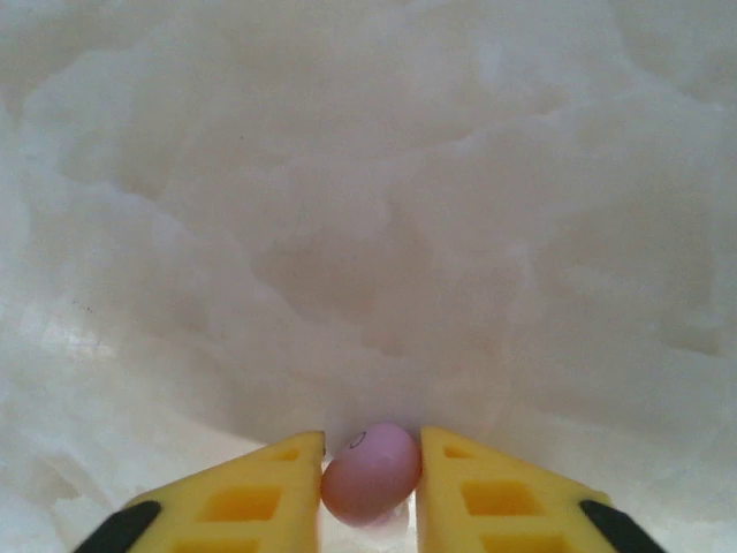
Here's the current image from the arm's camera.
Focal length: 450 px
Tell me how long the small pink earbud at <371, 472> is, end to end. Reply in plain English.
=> I'd guess 2.1 cm.
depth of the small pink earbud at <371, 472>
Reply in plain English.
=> Looks like 8.3 cm.
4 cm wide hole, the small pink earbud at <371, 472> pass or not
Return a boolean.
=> True
